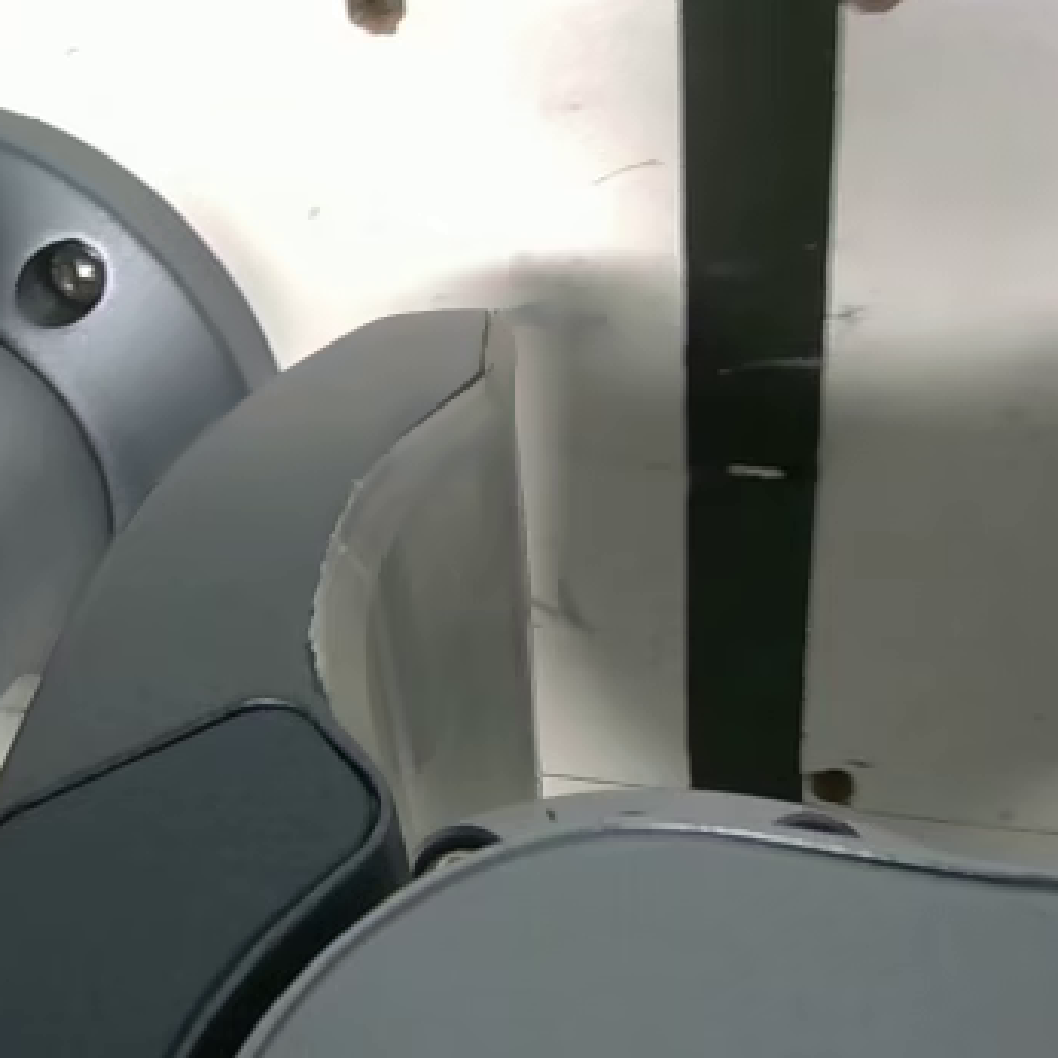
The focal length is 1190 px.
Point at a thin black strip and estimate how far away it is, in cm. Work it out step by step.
Location: (766, 251)
Edges: (687, 338), (821, 343)
Apparent span = √((821 − 687)² + (343 − 338)²) = 134 px
True span ≈ 1.9 cm
Distance from the camera = focal length × true span ÷ apparent span = 1190 × 1.9 ÷ 134 = 16.9 cm
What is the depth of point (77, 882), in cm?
6.7
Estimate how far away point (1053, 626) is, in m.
0.183
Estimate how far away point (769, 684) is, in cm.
20.1
